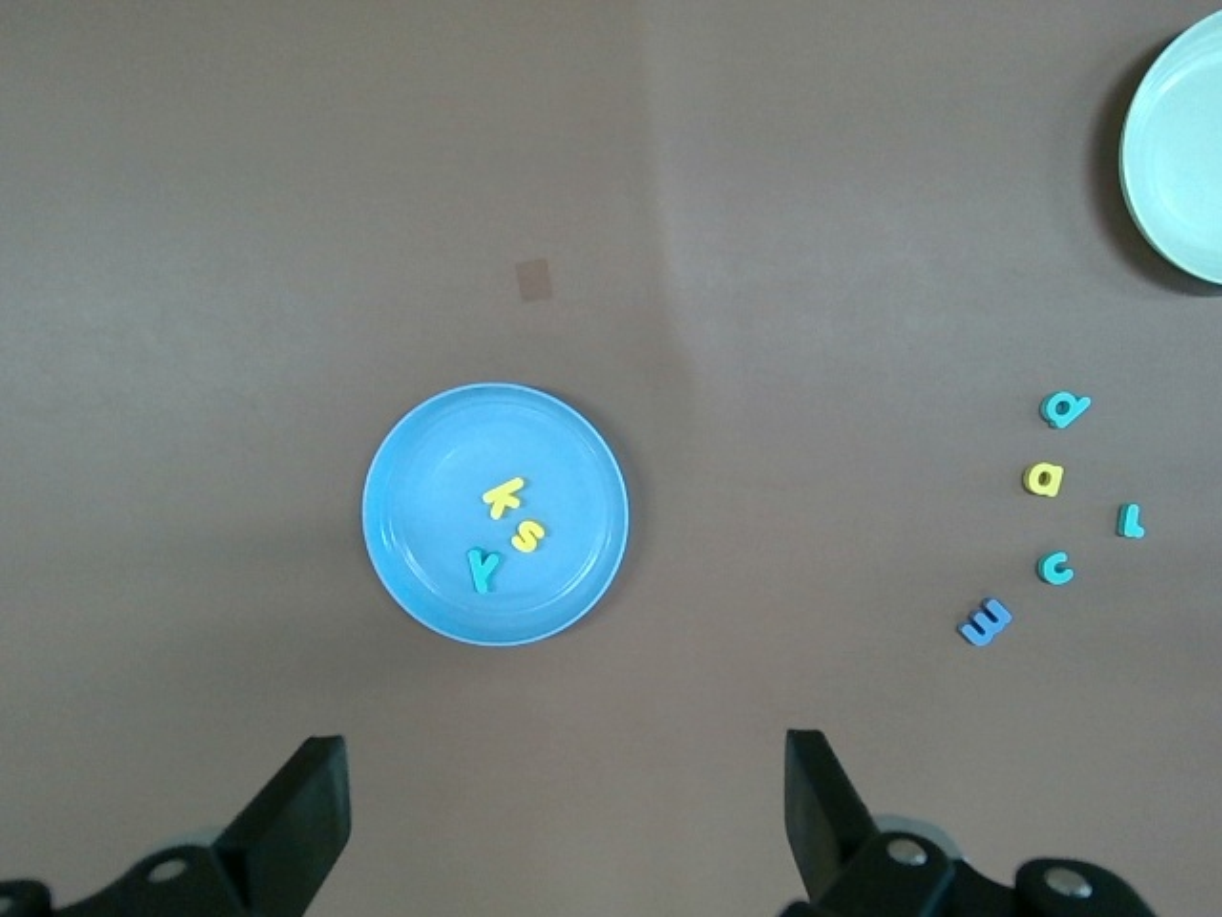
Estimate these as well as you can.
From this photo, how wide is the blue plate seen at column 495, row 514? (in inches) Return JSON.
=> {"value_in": 7.7}
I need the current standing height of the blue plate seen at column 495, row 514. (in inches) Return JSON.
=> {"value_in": 0.8}
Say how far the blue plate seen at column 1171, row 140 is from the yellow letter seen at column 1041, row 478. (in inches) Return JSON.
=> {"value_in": 10.3}
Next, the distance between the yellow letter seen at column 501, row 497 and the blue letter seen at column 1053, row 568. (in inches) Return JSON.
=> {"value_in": 17.1}
